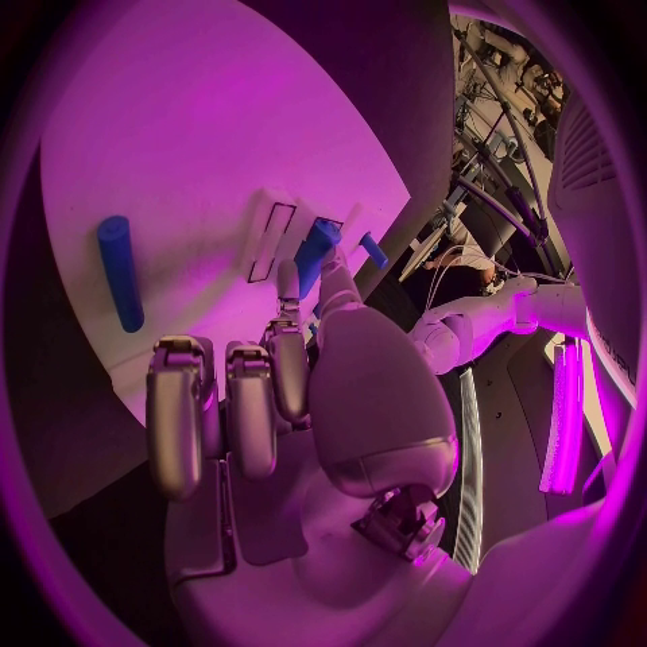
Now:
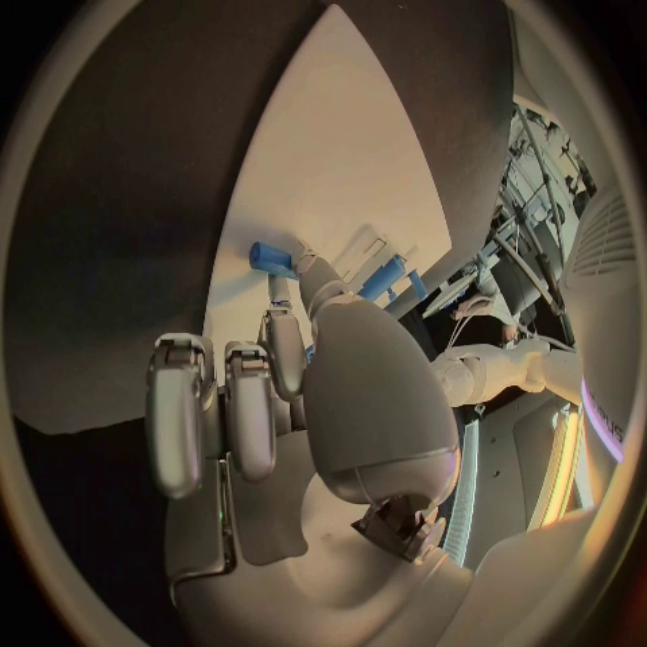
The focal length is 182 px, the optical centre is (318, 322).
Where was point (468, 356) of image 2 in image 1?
[449, 315]
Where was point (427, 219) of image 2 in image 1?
[363, 164]
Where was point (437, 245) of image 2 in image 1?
[390, 200]
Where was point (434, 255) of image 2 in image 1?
[390, 212]
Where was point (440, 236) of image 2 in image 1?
[390, 187]
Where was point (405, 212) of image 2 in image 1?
[319, 160]
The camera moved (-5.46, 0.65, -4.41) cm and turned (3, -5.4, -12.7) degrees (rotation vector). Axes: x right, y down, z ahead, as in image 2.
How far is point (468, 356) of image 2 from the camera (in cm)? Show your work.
Match in image 1: (449, 315)
Lens distortion: too large to triangulate
Depth ≈ 32.5 cm
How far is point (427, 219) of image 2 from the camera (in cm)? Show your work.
Match in image 1: (363, 164)
Lens distortion: too large to triangulate
Depth ≈ 17.8 cm
